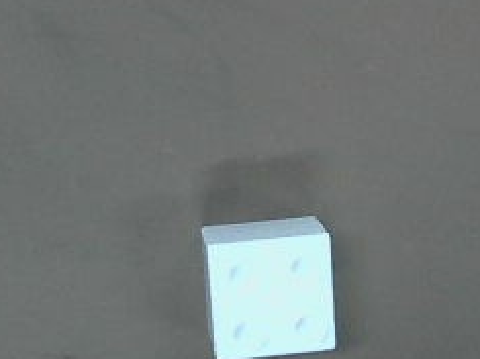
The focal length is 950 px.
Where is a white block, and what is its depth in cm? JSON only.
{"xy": [270, 268], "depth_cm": 24.2}
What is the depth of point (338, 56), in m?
0.253
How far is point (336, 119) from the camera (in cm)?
25.6
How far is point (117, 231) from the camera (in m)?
0.256
